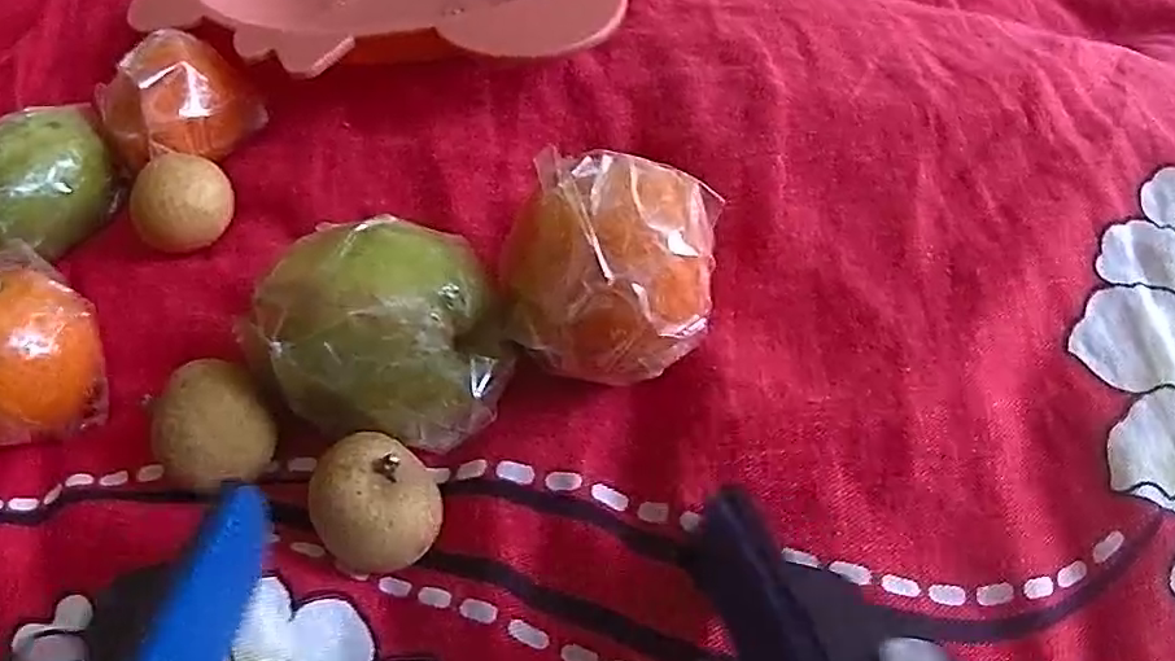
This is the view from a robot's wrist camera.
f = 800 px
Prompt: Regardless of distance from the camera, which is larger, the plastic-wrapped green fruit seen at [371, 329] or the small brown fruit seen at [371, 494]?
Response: The plastic-wrapped green fruit.

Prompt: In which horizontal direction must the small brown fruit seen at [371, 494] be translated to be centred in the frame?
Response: Right.

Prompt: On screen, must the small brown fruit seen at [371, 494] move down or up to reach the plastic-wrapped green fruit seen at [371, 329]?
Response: Up.

